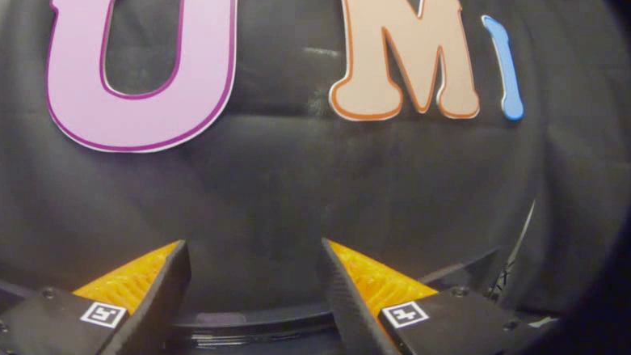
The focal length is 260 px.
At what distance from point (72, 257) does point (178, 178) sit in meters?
0.240

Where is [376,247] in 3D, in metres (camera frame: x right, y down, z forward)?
(0.098, 0.123, 0.392)

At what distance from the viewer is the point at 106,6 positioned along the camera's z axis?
0.186 metres

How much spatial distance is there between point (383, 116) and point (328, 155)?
3.89 inches

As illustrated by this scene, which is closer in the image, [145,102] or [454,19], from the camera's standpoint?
[145,102]

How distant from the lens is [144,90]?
0.791 ft

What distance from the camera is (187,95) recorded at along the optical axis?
25.6 cm

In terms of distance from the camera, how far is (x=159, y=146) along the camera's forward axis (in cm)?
26.2

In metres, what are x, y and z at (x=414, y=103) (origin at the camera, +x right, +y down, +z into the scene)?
(0.150, -0.116, 0.356)

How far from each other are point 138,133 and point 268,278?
275mm

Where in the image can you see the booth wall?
[256,183]

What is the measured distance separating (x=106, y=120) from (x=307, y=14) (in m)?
0.294

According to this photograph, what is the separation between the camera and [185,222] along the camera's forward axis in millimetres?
290

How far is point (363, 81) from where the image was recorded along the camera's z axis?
31.7cm

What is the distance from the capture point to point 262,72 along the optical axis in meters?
0.275

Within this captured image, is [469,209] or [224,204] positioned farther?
[469,209]

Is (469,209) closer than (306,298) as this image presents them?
No

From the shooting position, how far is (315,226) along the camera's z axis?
343mm
